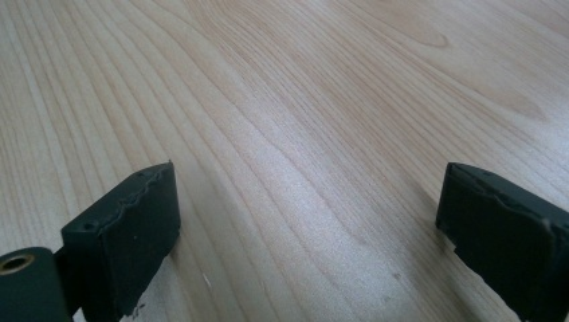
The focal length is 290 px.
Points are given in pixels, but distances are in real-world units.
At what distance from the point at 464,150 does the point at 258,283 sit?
0.295 feet

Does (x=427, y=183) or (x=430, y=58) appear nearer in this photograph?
(x=427, y=183)

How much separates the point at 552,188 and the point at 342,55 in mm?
95

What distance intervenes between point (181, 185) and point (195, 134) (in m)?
0.022

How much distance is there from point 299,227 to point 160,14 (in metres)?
0.128

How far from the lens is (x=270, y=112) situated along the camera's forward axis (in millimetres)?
119

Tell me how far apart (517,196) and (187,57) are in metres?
0.130

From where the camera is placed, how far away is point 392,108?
0.120 metres

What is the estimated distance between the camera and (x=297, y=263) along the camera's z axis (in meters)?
0.092

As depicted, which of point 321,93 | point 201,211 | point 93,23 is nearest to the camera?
point 201,211

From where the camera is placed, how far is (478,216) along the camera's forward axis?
0.230 feet

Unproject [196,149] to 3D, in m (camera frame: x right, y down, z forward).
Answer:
(-0.033, -0.004, 0.111)

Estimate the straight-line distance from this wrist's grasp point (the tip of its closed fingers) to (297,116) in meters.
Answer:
0.026

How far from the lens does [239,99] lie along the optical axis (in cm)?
12.2

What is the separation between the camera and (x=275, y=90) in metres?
0.124

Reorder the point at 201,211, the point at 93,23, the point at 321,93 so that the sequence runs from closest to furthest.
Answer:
the point at 201,211
the point at 321,93
the point at 93,23

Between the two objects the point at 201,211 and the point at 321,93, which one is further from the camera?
the point at 321,93

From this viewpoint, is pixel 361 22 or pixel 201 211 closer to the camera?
pixel 201 211

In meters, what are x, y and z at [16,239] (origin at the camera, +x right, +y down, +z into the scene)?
(-0.089, 0.026, 0.096)

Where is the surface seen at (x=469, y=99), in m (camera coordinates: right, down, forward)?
(0.077, -0.026, 0.121)

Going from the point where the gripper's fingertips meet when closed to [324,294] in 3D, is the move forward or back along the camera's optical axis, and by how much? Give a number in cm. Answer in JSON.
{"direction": "back", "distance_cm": 2.4}

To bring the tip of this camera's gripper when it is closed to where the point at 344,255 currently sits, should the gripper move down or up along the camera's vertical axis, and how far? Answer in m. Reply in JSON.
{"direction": "down", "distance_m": 0.024}

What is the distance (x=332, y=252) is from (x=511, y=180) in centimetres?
7.2

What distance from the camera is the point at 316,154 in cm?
11.0

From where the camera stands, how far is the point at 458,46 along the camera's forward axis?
0.135 metres

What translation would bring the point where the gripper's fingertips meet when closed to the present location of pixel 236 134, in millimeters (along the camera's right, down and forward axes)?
(-27, -17, 2)

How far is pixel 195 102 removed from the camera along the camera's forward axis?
0.121 m
